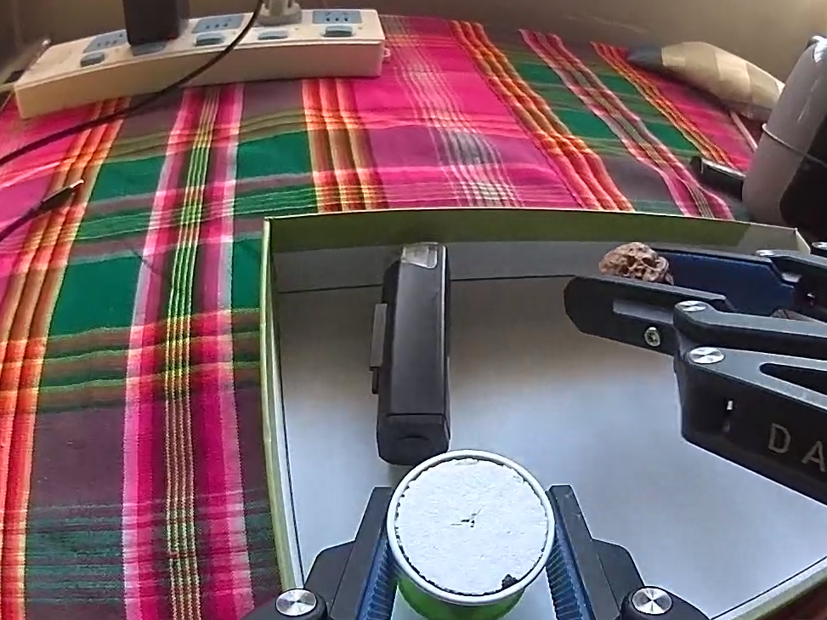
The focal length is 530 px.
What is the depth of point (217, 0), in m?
0.349
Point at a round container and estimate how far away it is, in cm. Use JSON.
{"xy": [467, 520], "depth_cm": 10.1}
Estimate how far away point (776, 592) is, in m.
0.143
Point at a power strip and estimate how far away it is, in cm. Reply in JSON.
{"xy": [331, 41], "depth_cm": 26.0}
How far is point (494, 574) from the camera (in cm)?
9.4
